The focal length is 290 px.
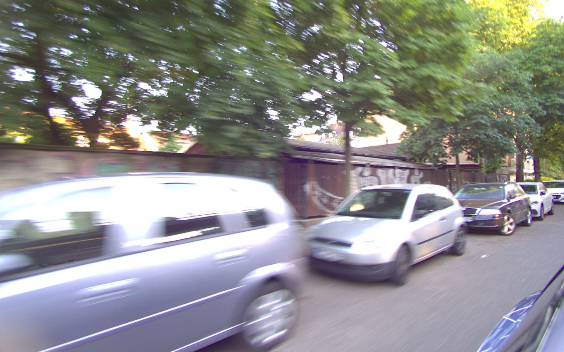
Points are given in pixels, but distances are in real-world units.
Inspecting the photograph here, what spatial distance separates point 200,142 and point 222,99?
1142 mm

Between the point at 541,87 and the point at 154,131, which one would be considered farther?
the point at 541,87

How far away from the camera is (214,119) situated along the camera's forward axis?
5.39 m

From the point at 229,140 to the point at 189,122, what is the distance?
801 mm

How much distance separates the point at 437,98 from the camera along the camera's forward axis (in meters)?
8.24

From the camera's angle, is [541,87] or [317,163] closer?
[317,163]

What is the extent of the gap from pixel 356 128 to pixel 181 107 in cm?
400

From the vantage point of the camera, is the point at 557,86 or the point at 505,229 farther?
the point at 557,86

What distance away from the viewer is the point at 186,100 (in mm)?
5468

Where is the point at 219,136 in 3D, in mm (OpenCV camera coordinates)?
(-1128, -669, 5604)

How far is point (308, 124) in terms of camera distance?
7259mm

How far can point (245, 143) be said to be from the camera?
590 centimetres

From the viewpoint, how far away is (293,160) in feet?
31.0

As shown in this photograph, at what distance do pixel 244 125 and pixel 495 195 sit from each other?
784cm

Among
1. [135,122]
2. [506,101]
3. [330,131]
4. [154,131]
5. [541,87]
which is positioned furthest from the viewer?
[541,87]

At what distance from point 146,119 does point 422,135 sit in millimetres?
13275

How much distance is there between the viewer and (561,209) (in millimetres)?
14060

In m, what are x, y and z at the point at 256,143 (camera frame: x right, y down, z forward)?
(-0.44, -0.57, 5.94)

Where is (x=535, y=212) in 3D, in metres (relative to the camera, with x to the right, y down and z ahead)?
(9.60, 1.43, 10.88)

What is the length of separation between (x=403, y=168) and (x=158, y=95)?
1123 centimetres

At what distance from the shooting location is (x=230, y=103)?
496 centimetres

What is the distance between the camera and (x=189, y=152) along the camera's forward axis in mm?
7226

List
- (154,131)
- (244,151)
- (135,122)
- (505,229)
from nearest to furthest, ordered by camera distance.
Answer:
(244,151) < (505,229) < (154,131) < (135,122)
